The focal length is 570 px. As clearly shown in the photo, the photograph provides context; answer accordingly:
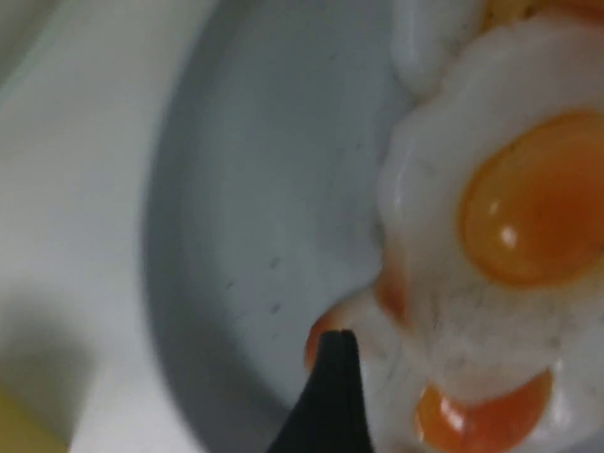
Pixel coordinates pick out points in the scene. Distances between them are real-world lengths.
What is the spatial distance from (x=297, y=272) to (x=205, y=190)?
3.3 centimetres

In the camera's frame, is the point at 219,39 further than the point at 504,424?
No

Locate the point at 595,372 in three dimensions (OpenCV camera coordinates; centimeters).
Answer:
(8.4, 4.2, 16.7)

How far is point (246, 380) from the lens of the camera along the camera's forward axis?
154 mm

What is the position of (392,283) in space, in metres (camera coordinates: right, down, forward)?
(0.022, 0.014, 0.142)

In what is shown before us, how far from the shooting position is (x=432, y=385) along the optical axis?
0.491 ft

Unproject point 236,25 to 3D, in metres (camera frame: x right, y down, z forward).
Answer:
(-0.014, -0.044, 0.125)

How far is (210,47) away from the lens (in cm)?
12.4

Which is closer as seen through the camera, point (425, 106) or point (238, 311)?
point (425, 106)

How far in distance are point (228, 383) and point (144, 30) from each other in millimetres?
89

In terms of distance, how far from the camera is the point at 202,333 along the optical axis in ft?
0.473

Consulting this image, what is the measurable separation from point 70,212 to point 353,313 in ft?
0.246

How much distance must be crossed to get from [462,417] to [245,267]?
7.1 cm

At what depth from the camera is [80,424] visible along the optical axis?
0.157 meters

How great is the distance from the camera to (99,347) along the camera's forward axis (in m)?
0.150

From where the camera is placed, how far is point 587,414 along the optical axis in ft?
0.553

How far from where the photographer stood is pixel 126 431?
16.0 centimetres

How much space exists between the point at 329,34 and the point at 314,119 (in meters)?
0.019

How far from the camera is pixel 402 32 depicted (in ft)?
0.415

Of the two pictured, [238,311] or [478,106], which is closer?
[478,106]

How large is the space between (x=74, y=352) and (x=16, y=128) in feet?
0.196
